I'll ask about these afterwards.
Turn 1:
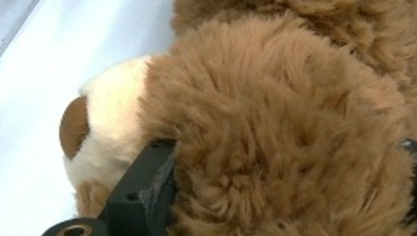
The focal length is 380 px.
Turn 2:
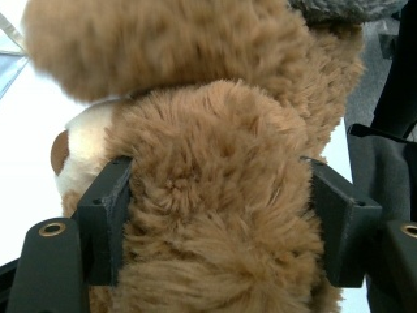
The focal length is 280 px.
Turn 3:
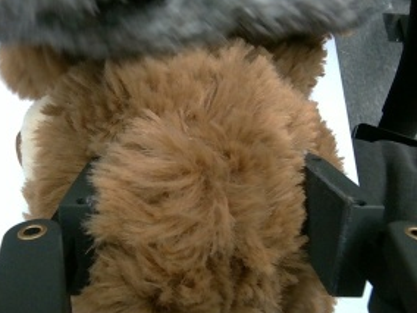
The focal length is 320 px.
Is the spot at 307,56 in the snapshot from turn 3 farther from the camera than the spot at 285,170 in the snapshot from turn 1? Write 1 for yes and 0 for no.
1
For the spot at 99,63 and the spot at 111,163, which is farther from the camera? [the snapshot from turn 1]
the spot at 99,63
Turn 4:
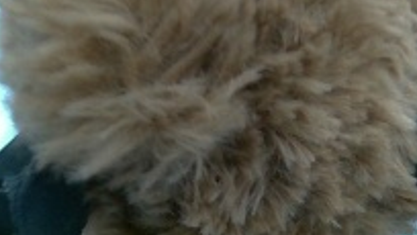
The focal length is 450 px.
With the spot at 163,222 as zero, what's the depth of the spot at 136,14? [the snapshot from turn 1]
about 19.9cm
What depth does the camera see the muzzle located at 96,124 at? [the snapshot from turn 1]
about 10.2cm
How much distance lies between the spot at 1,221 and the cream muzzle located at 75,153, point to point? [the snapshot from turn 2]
about 14.7cm
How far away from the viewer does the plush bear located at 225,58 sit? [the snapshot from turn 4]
about 6.9cm
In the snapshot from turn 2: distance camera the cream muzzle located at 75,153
about 9.3cm
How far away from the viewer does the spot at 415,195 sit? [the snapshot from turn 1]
about 8.1cm
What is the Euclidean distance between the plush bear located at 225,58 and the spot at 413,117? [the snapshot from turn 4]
about 4.2cm
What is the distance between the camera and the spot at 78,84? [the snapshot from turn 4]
about 6.8cm
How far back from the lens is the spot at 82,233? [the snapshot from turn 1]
about 7.0cm
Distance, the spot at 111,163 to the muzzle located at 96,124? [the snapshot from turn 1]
about 1.1cm
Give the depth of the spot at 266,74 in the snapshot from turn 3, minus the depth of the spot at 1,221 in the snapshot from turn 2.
-9.8cm
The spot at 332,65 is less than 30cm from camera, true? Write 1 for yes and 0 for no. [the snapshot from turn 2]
1
